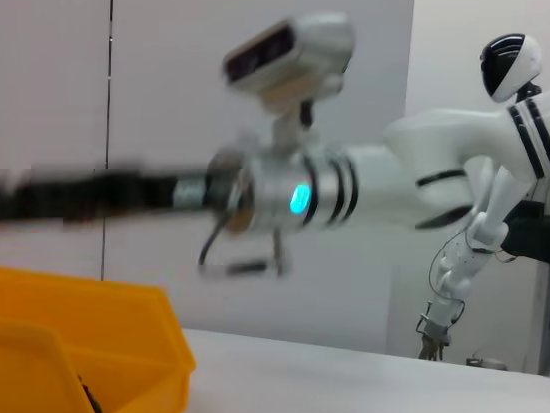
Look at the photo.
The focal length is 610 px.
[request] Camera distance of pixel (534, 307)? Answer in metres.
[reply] 2.065 m
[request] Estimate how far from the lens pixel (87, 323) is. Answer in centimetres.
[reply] 52.0 cm
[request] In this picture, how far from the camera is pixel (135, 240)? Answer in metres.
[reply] 0.838 m
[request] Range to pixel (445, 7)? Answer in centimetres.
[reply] 225.9 cm
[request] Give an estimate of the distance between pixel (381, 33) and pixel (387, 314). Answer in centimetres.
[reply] 35.8 cm
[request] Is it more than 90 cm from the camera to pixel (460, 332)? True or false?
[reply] true
